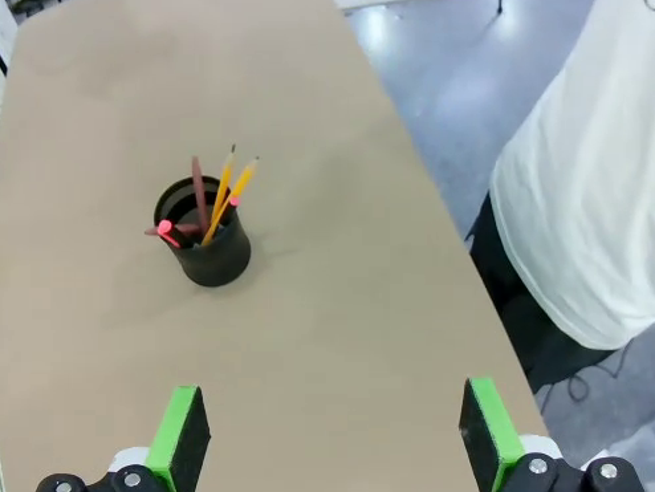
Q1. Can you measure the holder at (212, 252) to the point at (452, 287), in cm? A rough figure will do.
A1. Around 26 centimeters.

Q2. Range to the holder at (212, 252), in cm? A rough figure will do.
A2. I'd say 46 centimeters.

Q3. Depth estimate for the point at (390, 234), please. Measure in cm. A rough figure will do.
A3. 55 centimeters or so.

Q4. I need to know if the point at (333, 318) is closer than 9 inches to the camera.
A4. Nope

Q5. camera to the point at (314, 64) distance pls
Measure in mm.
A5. 673 millimeters or so.

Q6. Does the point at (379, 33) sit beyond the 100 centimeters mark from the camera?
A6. Yep

